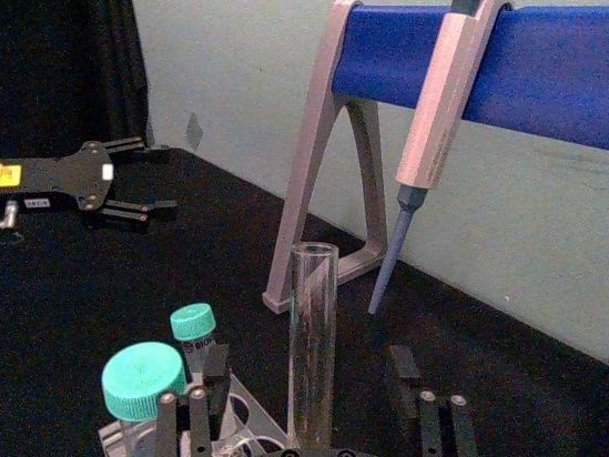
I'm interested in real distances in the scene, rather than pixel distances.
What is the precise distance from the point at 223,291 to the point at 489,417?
0.874 feet

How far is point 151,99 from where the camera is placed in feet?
3.121

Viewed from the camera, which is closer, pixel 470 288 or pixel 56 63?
pixel 470 288

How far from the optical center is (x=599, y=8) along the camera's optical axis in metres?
0.225

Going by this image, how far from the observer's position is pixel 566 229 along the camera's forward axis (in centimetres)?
37.3

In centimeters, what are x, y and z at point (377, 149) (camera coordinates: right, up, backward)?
(7.2, 7.8, -43.1)

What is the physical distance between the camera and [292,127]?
2.003 feet

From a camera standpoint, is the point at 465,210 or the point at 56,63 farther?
the point at 56,63

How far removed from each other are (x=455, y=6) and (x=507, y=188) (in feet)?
0.677

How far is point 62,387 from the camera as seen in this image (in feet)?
1.102

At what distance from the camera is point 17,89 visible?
0.833 m

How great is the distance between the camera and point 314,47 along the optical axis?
0.533 m

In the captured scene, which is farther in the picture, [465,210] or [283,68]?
[283,68]

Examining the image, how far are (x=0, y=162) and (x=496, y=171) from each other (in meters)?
0.431

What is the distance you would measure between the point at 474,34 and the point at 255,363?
285 millimetres

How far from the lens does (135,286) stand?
0.460 metres

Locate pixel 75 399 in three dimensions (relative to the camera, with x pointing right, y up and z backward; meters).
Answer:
(-0.174, -0.130, -0.325)
